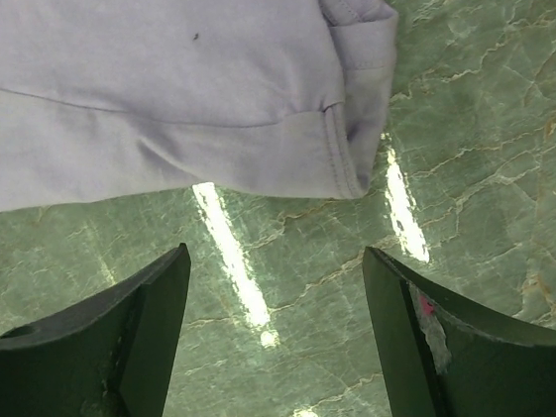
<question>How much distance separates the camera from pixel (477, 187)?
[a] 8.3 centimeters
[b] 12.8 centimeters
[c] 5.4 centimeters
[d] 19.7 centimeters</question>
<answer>[d] 19.7 centimeters</answer>
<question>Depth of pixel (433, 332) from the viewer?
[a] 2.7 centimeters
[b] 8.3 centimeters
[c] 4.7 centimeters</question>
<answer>[b] 8.3 centimeters</answer>
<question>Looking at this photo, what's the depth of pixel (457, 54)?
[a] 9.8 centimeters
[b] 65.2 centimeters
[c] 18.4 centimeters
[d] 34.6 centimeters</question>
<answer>[c] 18.4 centimeters</answer>
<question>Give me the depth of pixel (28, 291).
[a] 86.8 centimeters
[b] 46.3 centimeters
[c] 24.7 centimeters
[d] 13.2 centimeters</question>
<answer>[c] 24.7 centimeters</answer>
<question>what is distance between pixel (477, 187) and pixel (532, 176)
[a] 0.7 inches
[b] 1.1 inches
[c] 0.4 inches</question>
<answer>[b] 1.1 inches</answer>
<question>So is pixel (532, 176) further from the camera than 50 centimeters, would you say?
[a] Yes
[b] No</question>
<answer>[b] No</answer>
